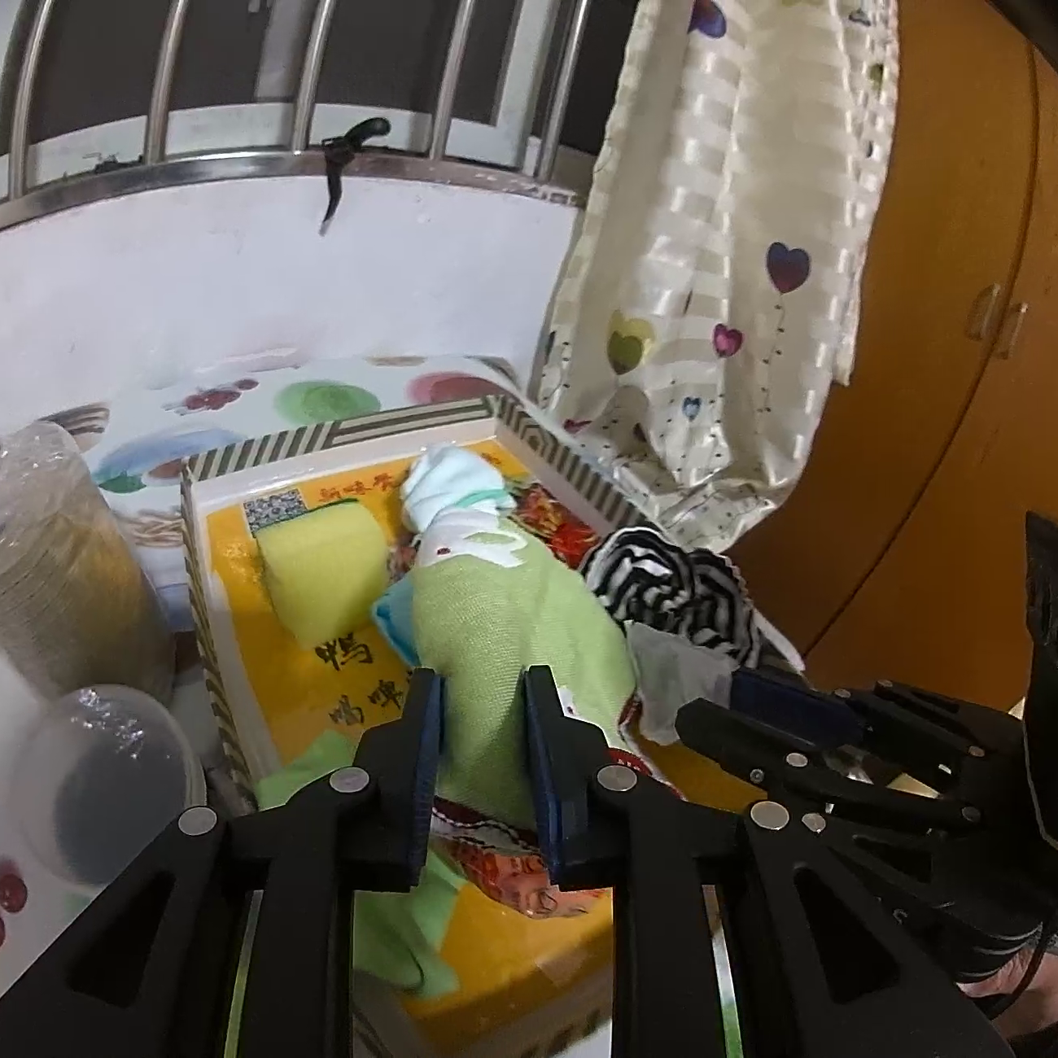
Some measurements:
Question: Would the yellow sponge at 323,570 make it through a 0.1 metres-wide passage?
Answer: yes

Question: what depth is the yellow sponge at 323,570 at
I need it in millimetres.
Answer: The depth is 191 millimetres.

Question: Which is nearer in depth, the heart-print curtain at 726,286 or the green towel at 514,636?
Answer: the green towel

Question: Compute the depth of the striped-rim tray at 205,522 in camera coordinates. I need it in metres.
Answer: Roughly 0.268 metres.

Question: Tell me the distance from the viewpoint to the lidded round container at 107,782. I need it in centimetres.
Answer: The depth is 10.5 centimetres.

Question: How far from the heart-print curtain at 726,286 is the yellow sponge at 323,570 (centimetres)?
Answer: roughly 62.9 centimetres

